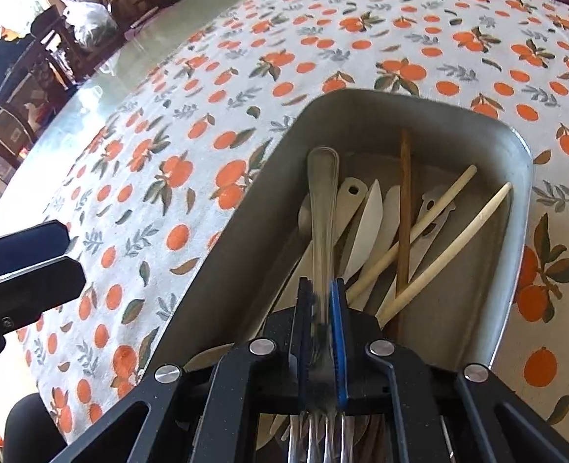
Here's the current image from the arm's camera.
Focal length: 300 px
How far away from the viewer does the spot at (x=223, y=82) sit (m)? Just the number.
0.305
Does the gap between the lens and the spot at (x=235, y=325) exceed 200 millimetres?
No
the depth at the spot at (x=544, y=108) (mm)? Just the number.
164
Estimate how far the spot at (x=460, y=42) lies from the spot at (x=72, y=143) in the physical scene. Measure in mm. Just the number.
567
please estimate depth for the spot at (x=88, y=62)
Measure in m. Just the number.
1.149
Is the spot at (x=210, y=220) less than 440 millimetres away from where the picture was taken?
Yes
